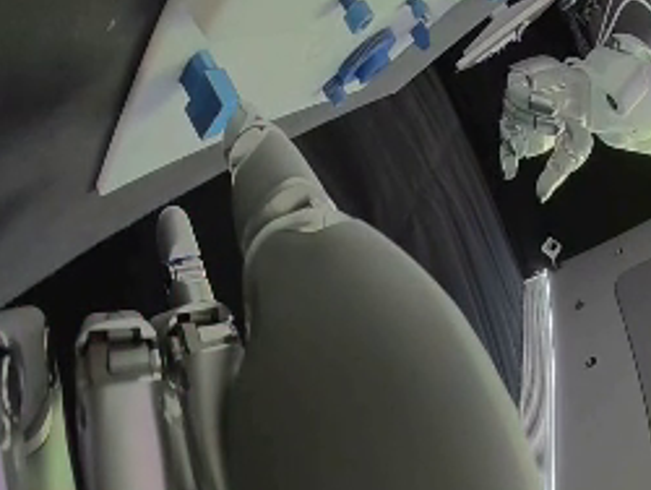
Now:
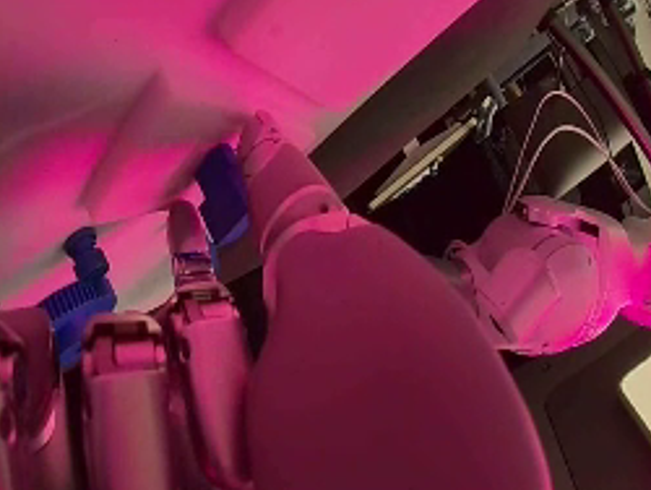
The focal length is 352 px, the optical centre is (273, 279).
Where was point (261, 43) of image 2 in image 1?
out of view
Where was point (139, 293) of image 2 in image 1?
hidden
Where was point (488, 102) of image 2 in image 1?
out of view
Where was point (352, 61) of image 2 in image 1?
out of view
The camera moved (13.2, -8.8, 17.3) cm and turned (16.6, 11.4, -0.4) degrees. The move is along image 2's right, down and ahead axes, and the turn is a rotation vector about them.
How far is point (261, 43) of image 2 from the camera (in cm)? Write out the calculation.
Same point in image 1: out of view, so can't triangulate
Depth by eye: about 9.1 cm
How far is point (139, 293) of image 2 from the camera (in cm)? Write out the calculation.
Same point in image 1: hidden, so can't triangulate
Depth by eye: about 25.2 cm
